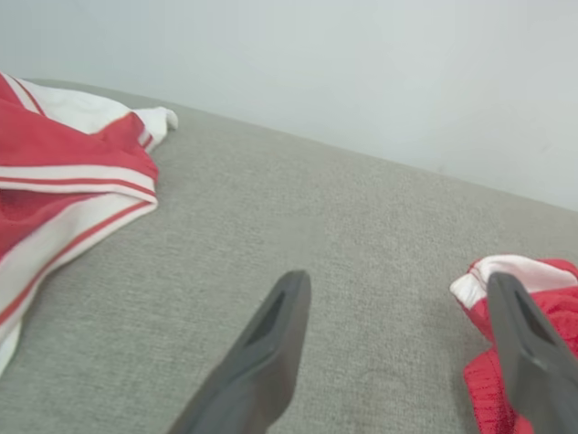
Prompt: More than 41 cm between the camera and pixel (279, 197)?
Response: No

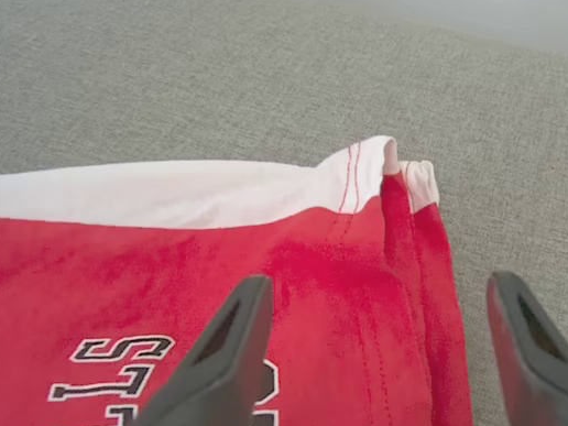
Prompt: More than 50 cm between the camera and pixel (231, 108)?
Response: No

